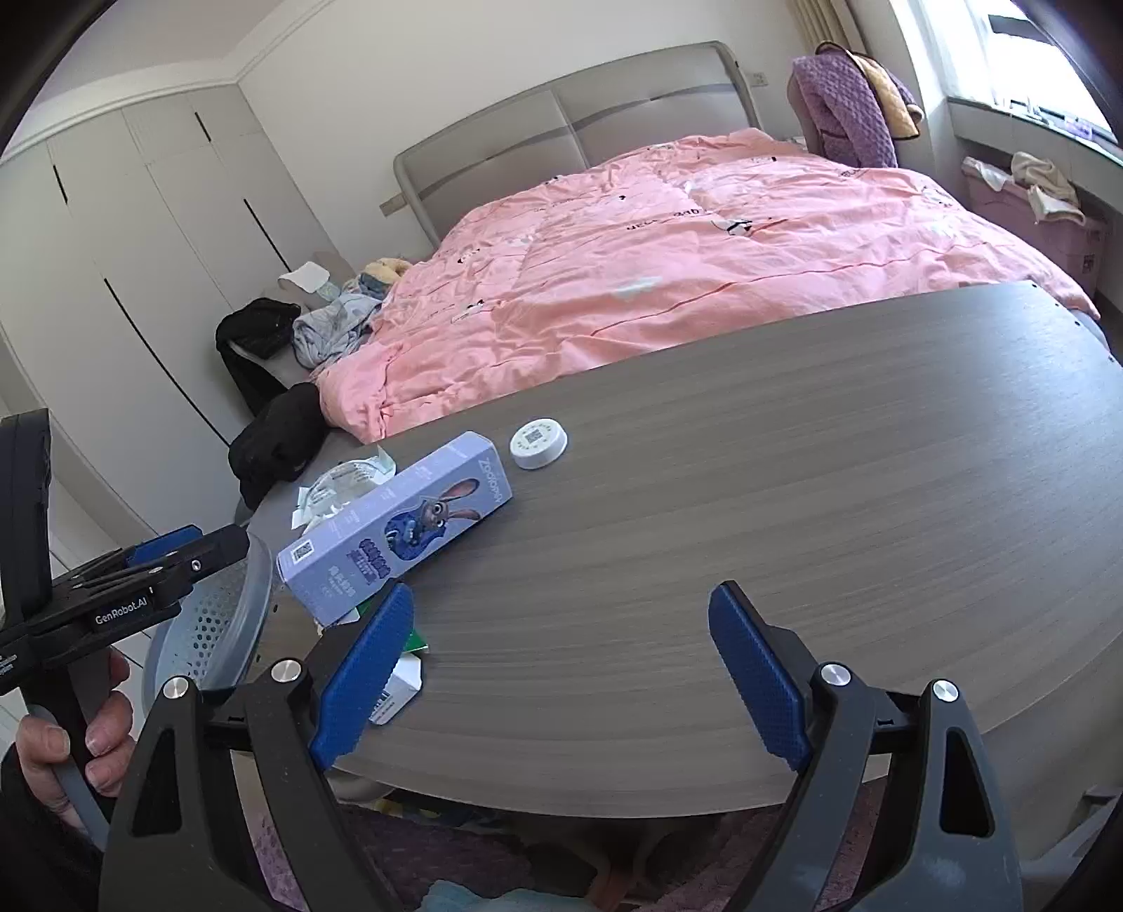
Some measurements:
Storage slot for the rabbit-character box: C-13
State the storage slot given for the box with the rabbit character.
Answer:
Slot C-13
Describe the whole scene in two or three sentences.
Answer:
A bedroom is seen from behind a gripper with two blue-padded jaws, which reach over a grey wood-grain table holding a few small packages and a round white item. Behind the table is a bed with a pink cover and a grey headboard, with white wardrobes to the left and a window to the right. At the left edge, a hand holds another black gripper.
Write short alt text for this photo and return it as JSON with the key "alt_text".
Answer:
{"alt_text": "Gripper with blue pads open over a grey table with small packages, in a bedroom with a pink-covered bed"}
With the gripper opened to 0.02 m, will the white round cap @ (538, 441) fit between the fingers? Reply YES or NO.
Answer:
NO
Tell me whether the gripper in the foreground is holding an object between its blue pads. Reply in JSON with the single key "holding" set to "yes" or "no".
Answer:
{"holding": "no"}
